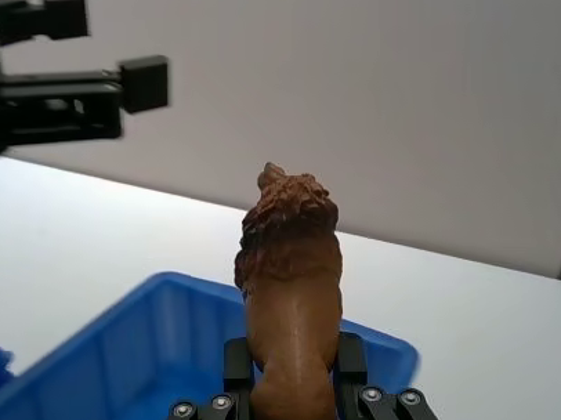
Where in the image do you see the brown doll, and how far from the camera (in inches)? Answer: x=292, y=286, 6.5 inches
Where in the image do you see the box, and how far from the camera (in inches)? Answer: x=101, y=343, 12.3 inches
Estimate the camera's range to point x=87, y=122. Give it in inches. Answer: 7.4 inches or so.
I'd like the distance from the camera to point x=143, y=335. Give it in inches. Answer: Depth: 13.8 inches.
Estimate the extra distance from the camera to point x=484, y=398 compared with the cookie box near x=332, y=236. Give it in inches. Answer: I can't see the cookie box here.
